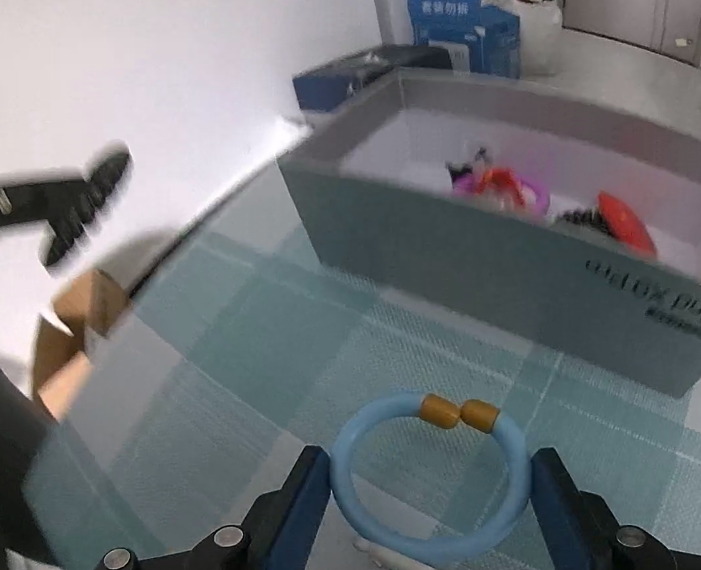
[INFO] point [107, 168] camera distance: 4.4in
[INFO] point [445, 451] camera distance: 5.1in
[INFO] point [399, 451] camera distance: 5.2in
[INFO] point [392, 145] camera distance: 8.4in
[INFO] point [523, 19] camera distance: 43.0in
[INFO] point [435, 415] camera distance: 4.5in
